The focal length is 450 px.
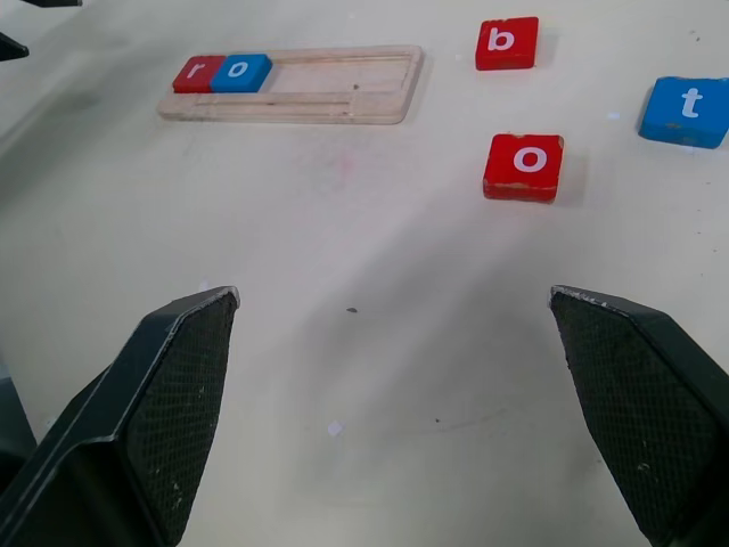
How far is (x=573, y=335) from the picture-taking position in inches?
3.69

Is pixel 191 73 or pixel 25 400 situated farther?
pixel 191 73

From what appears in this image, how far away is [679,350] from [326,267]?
149mm

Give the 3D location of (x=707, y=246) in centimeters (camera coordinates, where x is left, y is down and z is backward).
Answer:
(-12.5, -1.0, -15.8)

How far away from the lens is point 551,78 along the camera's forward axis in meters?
0.222

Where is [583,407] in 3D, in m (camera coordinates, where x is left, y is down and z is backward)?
(-0.046, 0.027, -0.091)

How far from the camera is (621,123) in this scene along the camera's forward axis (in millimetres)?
196

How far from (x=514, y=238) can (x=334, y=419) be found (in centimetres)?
10.1

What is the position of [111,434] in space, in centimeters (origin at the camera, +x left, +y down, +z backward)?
(3.0, 2.0, -5.5)

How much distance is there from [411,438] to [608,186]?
0.128 meters

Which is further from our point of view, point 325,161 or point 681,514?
point 325,161

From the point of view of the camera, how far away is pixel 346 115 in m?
0.253

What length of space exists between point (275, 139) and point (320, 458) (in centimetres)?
17.8

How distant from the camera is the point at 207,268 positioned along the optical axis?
22.1 cm

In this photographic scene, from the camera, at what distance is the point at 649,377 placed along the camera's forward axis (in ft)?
0.226

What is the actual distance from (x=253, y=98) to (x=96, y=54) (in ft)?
0.642

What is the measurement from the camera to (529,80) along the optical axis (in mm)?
226

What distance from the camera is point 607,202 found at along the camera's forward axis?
0.588ft

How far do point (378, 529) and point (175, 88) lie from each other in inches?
11.54

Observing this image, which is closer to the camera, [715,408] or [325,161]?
[715,408]

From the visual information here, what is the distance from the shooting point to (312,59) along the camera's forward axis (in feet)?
0.950

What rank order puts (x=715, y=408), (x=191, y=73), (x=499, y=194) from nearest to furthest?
(x=715, y=408), (x=499, y=194), (x=191, y=73)

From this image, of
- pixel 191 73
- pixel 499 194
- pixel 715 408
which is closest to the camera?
pixel 715 408
